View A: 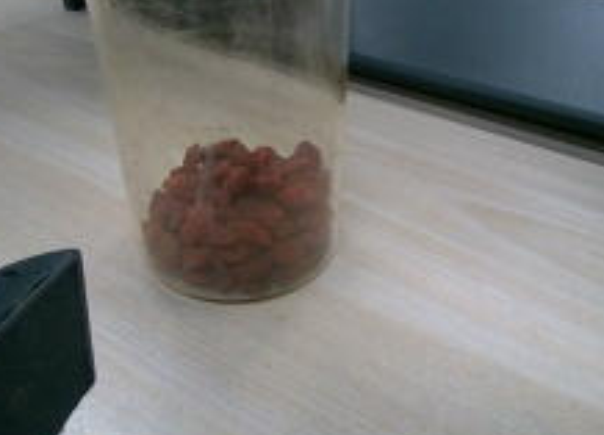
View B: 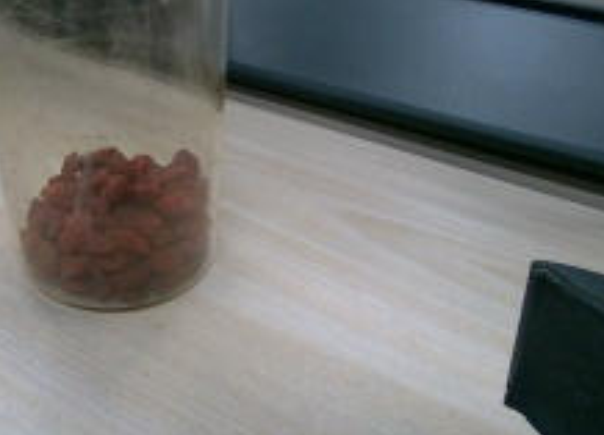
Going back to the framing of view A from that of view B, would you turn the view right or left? left
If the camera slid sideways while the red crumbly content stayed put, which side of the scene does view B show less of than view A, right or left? left
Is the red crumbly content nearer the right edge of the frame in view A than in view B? yes
